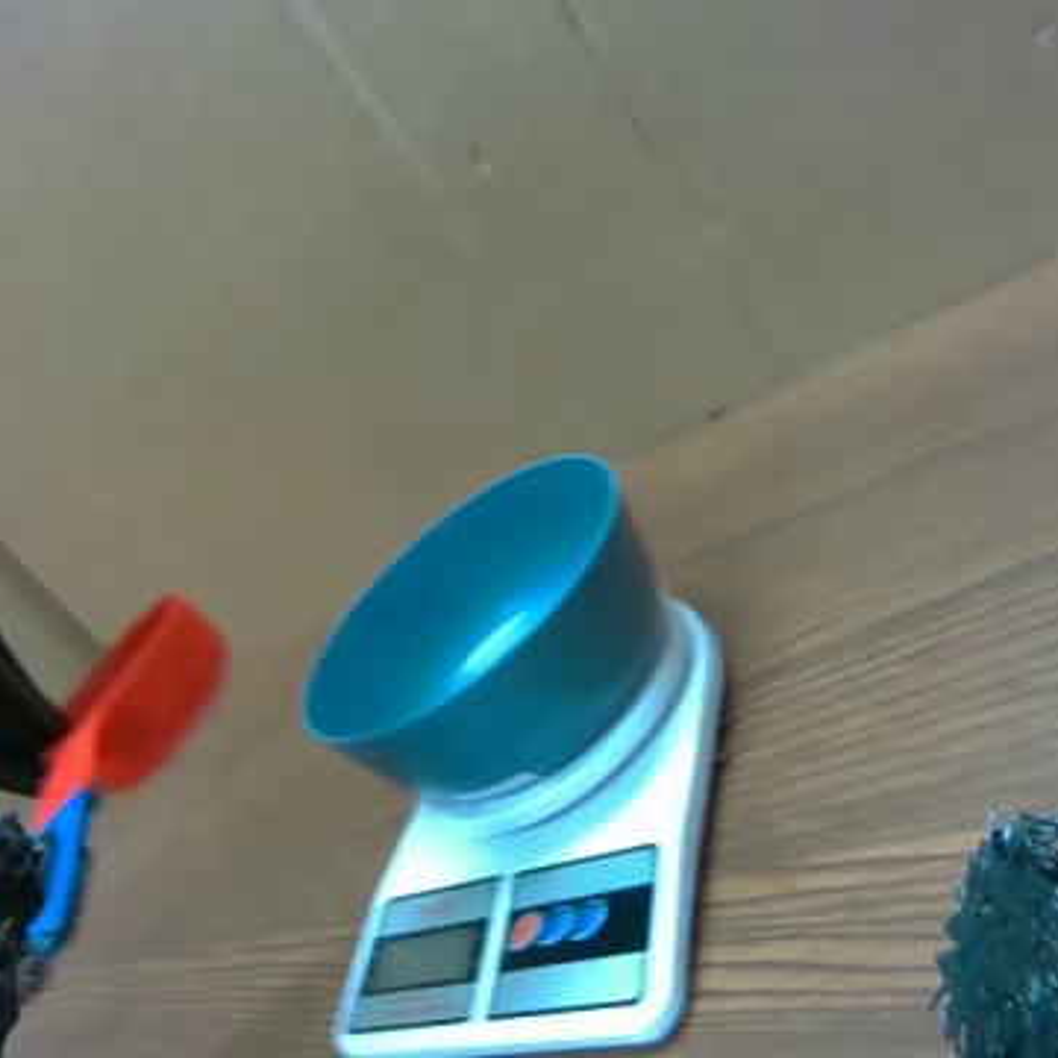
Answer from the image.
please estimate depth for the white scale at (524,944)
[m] 0.341 m
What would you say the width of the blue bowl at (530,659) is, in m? 0.135 m
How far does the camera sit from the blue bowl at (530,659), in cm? 33.6 cm
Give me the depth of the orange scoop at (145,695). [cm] 25.7 cm
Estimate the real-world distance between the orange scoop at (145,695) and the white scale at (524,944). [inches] 6.7 in
